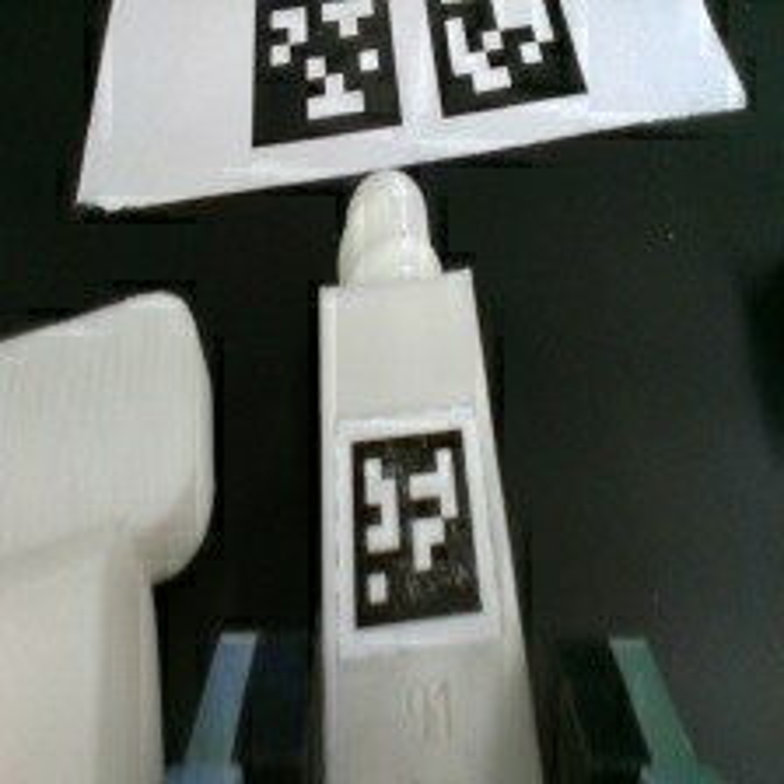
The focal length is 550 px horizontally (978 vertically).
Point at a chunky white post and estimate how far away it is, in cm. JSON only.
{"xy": [414, 386], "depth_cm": 9.1}
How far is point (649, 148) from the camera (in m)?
0.172
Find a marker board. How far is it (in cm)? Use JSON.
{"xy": [386, 89], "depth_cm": 18.5}
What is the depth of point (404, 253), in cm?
10.7
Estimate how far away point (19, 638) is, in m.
0.090
